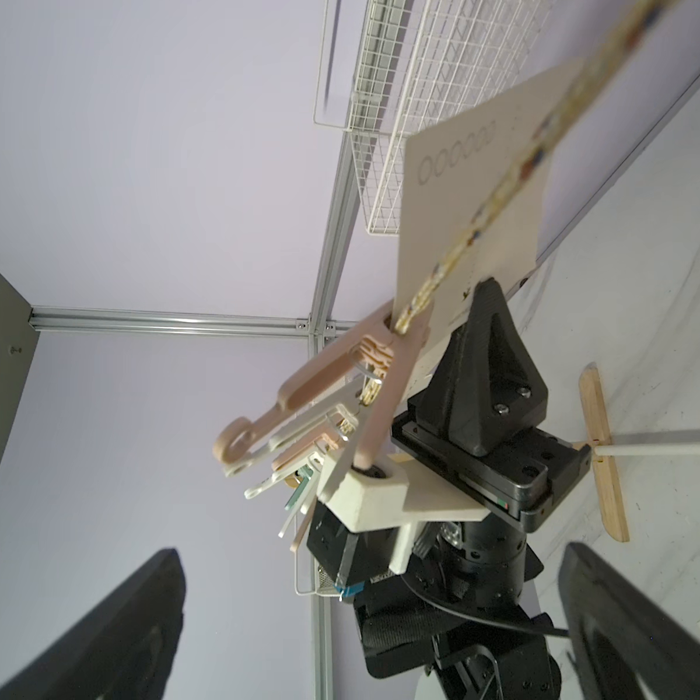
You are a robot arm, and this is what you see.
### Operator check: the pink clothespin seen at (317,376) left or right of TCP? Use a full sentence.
In this image, the pink clothespin seen at (317,376) sits on the gripper's left.

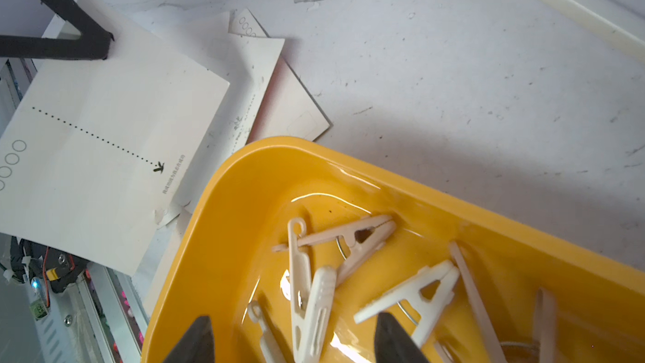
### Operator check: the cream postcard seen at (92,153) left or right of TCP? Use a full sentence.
In this image, the cream postcard seen at (92,153) sits on the gripper's left.

